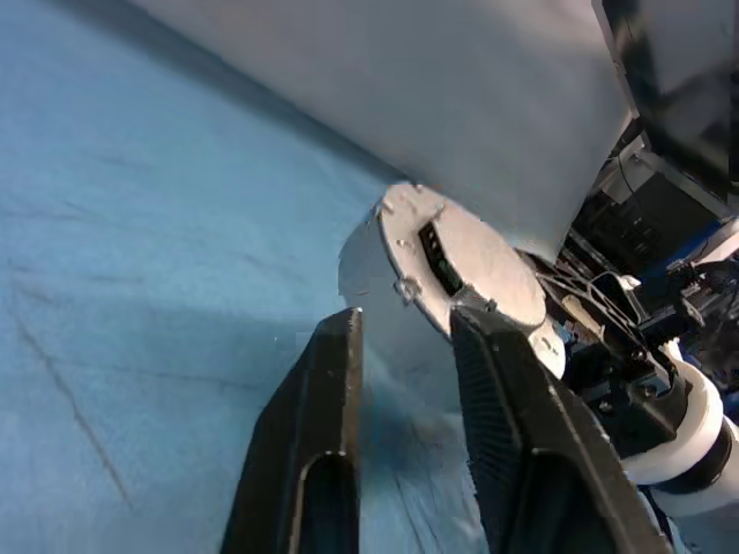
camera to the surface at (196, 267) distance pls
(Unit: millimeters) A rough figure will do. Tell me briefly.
219 mm or so.
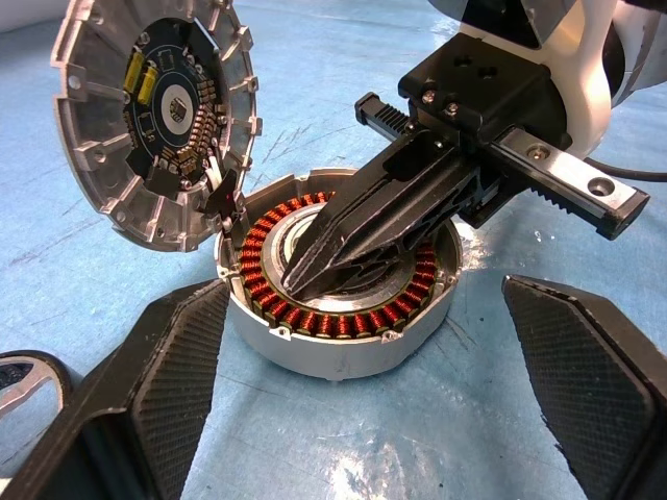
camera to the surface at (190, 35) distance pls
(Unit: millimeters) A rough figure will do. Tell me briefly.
134 mm or so.
